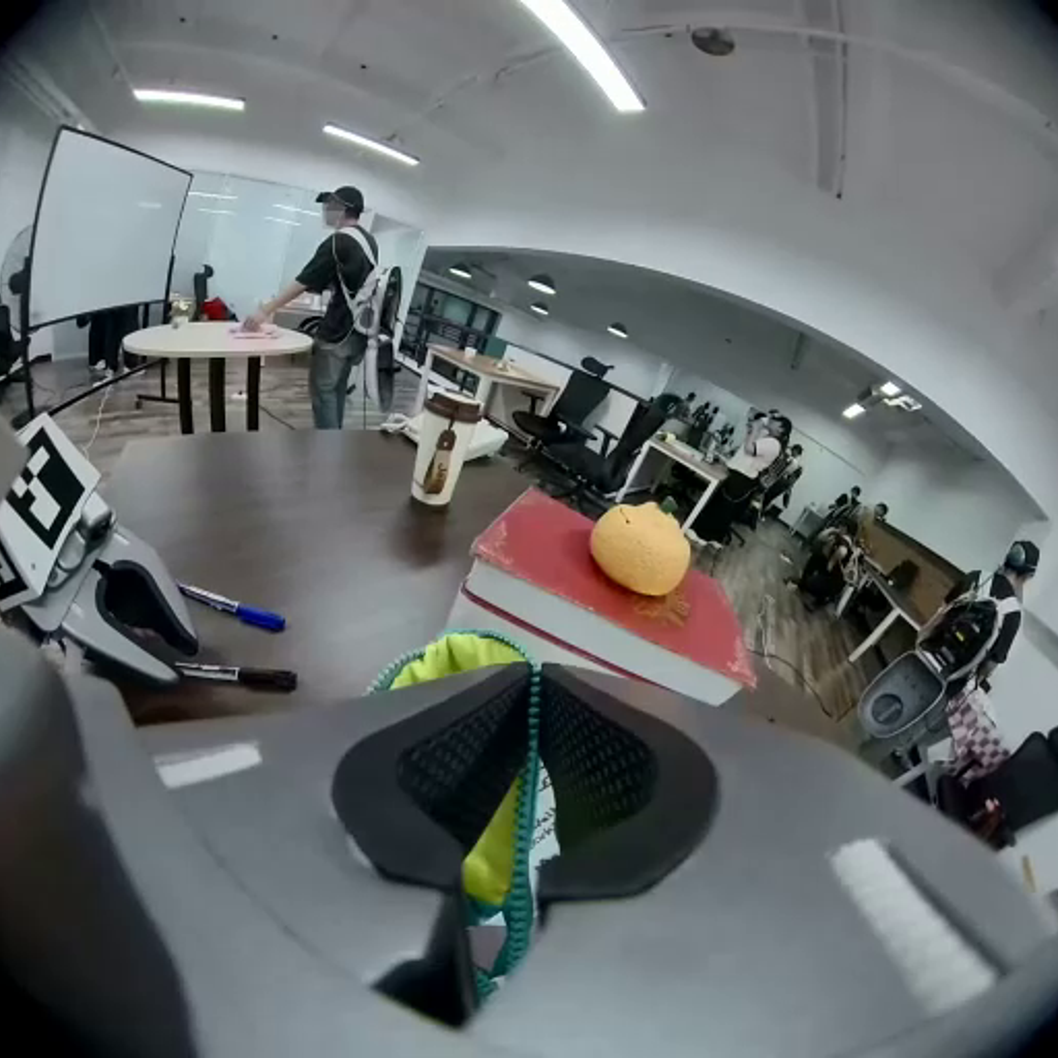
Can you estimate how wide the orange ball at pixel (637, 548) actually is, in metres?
0.097 metres
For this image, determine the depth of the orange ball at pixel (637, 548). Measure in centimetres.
26.7 centimetres
